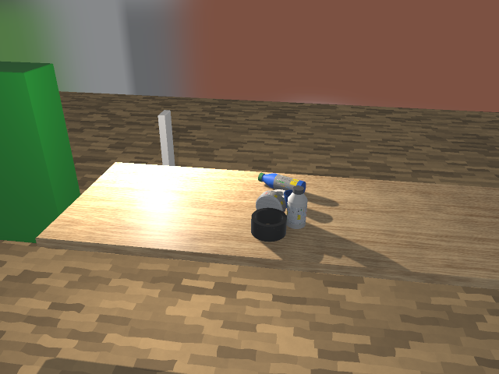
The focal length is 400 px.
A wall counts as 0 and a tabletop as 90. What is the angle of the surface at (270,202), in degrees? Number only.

0

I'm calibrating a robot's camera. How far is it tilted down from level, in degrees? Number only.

28

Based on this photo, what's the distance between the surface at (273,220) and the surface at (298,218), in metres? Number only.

0.074

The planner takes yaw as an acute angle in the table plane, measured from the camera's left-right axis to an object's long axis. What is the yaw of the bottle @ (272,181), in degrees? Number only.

32

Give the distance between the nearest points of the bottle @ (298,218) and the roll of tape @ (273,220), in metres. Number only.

0.014

